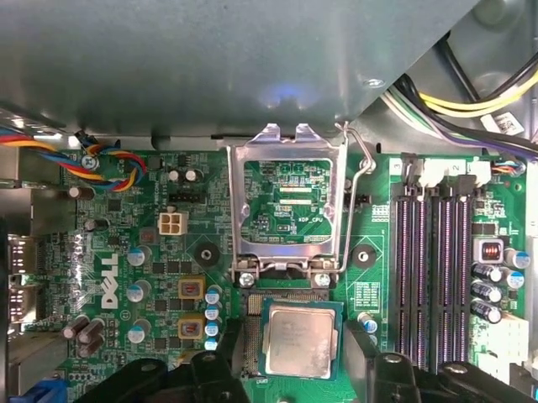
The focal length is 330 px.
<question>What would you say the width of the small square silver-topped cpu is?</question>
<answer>1.3 in</answer>
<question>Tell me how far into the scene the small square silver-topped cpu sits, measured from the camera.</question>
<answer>6.0 in</answer>
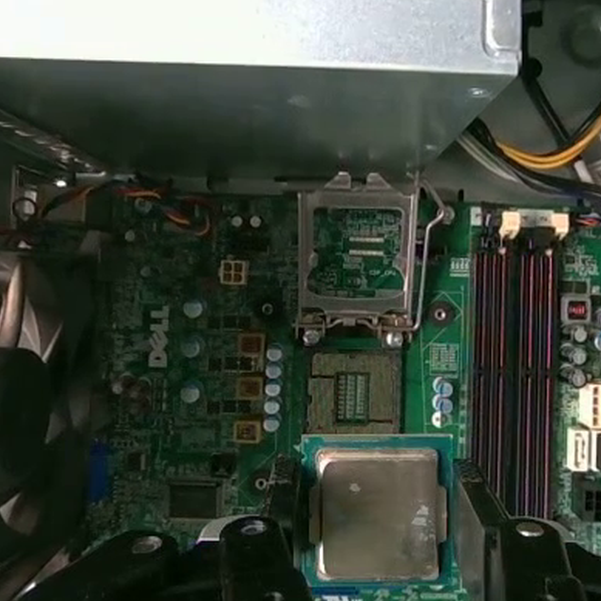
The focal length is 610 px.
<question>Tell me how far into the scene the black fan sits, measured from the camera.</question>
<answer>6.0 in</answer>
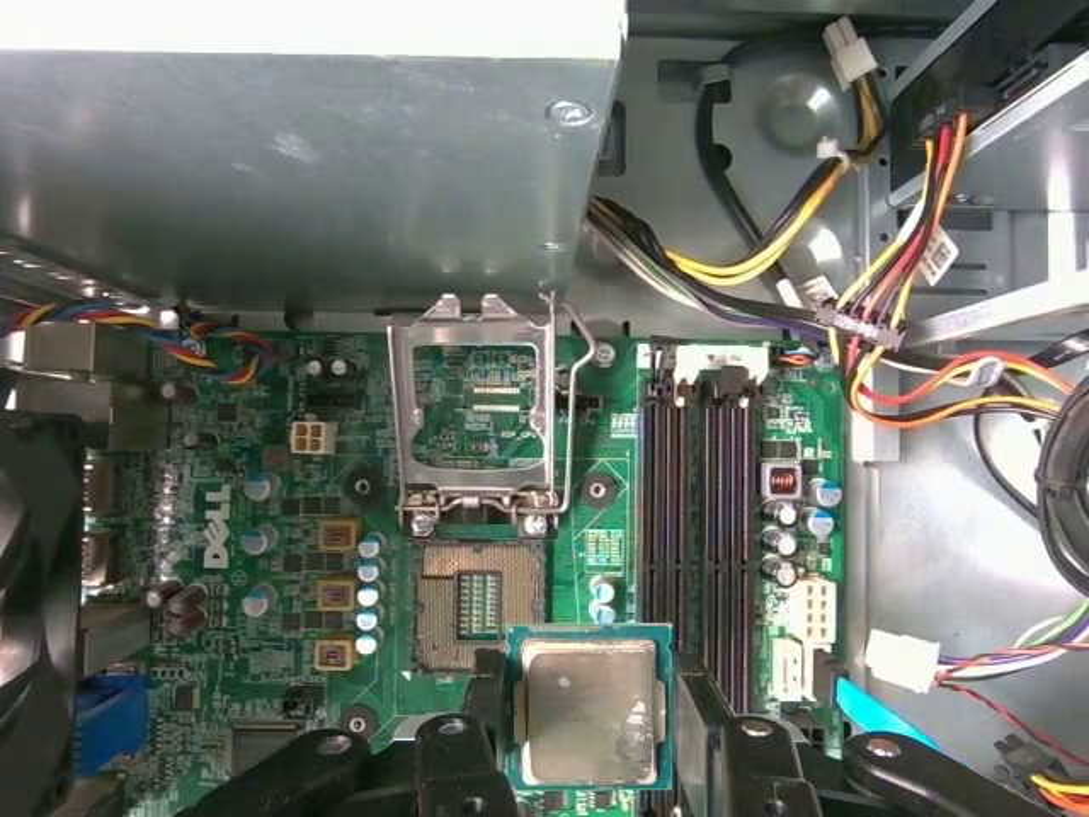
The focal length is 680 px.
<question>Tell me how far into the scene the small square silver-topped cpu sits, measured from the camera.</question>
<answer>6.0 in</answer>
